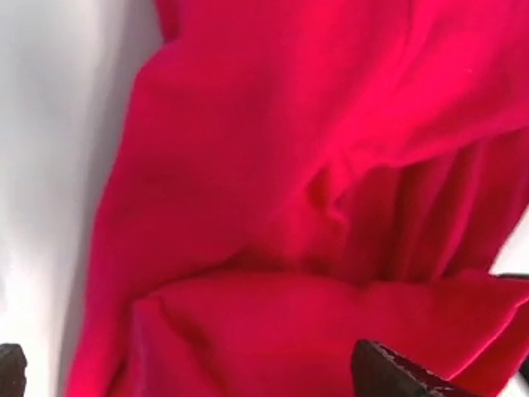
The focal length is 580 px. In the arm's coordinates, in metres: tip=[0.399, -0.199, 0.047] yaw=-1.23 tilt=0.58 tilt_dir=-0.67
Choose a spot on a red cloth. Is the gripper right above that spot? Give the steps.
Red cloth: at (360, 95)
Spot straight below the gripper: (186, 353)
Offset right in the picture ≈ 0.050 m
Offset up in the picture ≈ 0.058 m
Picture right, in the arm's axes = (cos(yaw), sin(yaw)) = (cos(-1.23), sin(-1.23)) = (0.334, -0.942)
Picture up, in the arm's axes = (-sin(yaw), cos(yaw)) = (0.942, 0.334)
Move = offset right * picture right + offset up * picture up = 0.050 * (0.334, -0.942) + 0.058 * (0.942, 0.334) = (0.071, -0.028) m
New position = tip + move = (0.399, -0.199) + (0.071, -0.028) = (0.470, -0.227) m
Distance to move = sqrt(0.071^2 + (-0.028)^2) = 0.076 m
Lined up (within 0.02 m)? 0.076 >= 0.02, so no
